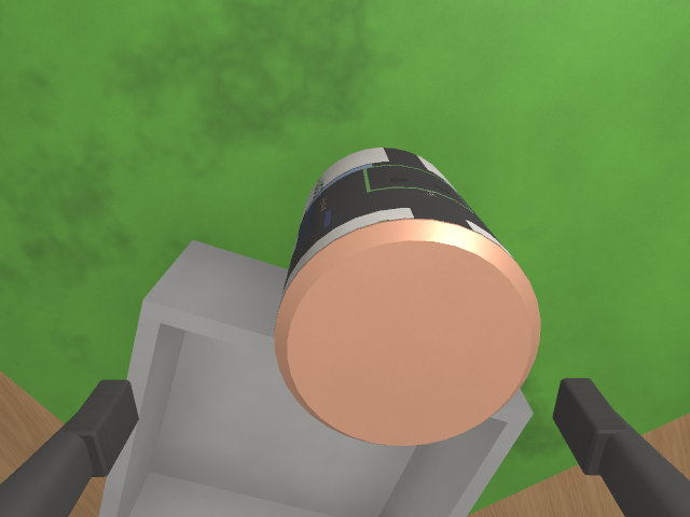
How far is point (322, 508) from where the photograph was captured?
30.1 cm

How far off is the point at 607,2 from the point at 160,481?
13.36 inches

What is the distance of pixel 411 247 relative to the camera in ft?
0.375

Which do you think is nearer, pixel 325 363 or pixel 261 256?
pixel 325 363

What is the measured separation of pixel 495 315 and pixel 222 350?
0.172 m

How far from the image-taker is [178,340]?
235 millimetres

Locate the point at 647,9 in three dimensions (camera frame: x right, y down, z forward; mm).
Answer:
(124, -102, 192)

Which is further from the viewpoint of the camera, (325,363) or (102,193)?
(102,193)

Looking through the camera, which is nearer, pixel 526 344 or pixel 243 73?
pixel 526 344

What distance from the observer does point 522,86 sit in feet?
0.667

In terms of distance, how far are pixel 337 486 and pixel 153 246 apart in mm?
185

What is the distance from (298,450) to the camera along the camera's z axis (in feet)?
0.924

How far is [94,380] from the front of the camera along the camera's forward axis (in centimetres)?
26.5

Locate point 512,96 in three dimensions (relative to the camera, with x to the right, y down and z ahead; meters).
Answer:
(0.074, -0.071, 0.205)

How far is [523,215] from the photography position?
0.743 ft

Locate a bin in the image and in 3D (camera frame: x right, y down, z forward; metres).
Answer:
(254, 429), at (-0.053, 0.101, 0.275)

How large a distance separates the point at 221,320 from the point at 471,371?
0.317 feet

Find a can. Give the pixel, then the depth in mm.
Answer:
[401,306], 121 mm

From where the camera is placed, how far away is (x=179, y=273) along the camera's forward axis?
0.199 metres
